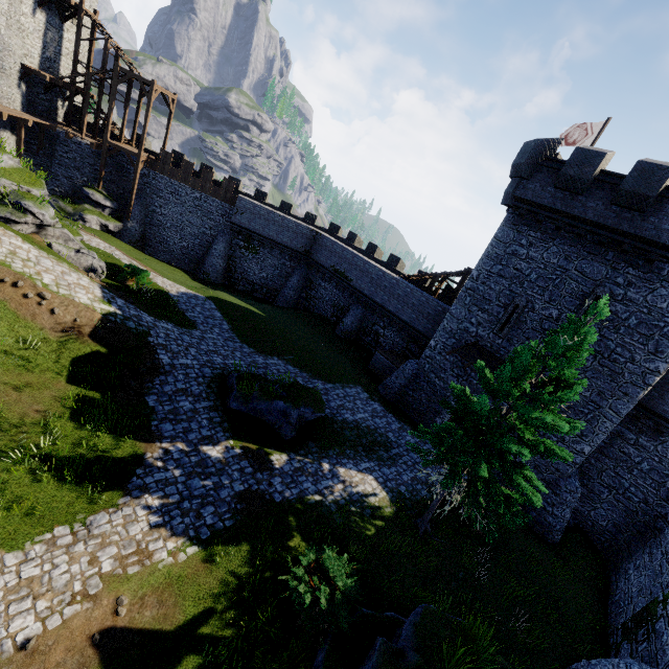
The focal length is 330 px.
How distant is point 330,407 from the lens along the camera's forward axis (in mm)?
19094

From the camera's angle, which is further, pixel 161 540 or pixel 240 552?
pixel 240 552

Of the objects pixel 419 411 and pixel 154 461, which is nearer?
pixel 154 461

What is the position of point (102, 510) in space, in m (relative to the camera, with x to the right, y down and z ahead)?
(-6.69, 5.09, 9.66)

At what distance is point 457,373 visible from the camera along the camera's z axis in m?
20.5

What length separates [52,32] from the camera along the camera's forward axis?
2861 cm

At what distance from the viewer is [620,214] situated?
1512 centimetres

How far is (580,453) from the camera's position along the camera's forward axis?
16.5 m

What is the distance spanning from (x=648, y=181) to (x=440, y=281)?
13.8 metres

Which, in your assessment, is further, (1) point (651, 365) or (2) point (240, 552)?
(1) point (651, 365)

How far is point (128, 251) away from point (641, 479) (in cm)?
3876

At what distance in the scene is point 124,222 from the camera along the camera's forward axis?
3200 cm

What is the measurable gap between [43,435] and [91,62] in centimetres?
3648

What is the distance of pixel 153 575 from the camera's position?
8773 mm

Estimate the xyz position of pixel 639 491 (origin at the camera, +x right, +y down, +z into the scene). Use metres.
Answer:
(15.73, 8.12, 17.27)

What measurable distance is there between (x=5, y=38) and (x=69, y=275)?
25.8m

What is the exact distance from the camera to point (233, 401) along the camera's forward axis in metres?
14.9

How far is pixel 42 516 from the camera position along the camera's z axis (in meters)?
8.95

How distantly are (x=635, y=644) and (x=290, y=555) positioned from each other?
12.9m

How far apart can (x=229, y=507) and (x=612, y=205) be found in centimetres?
2042

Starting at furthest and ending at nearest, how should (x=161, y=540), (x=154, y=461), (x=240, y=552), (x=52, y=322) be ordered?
(x=52, y=322)
(x=154, y=461)
(x=240, y=552)
(x=161, y=540)

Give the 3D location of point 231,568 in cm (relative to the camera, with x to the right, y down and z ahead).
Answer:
(-298, 677, 970)

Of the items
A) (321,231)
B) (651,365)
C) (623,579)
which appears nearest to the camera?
(651,365)
